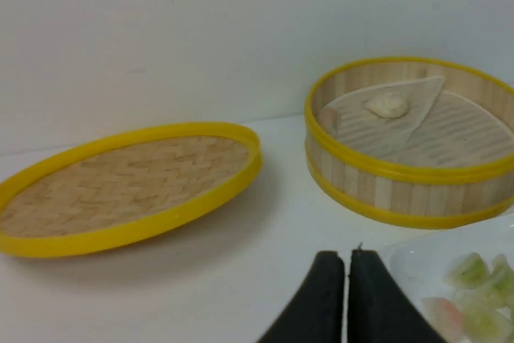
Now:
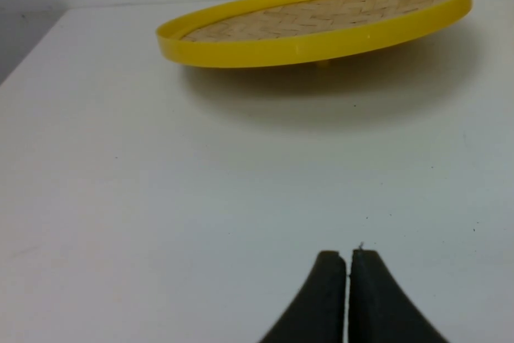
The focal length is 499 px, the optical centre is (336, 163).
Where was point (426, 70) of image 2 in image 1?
[237, 207]
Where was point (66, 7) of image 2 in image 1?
out of view
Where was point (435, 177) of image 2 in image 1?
[248, 314]
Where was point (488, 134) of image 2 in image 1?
[289, 265]
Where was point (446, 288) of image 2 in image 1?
out of view
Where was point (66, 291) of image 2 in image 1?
out of view
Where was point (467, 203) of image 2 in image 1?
hidden
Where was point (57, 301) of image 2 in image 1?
out of view
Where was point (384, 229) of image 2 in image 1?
out of view
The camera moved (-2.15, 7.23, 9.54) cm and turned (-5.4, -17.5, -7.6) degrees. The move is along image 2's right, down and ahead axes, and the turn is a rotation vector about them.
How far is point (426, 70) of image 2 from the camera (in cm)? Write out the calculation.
Same point in image 1: (237, 207)
Lens distortion: small
Corrected for the turn = (237, 207) rotated by (5.4, 17.5, 7.6) degrees = (389, 156)
Shift in y = 156 - 70 = 86 px
Pixels from centre = 156 - 163 = -7 px
Depth = (focal length × move down - pixels from centre × move ahead) / shift = (499 × 7.23 - (-7) × 9.54) / 86 = (3607.77 - (-66.78)) / 86 = 3674.55 / 86 = 42.7 cm
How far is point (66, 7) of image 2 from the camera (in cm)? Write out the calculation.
Same point in image 1: out of view, so can't triangulate
Depth by eye ≈ 55.7 cm
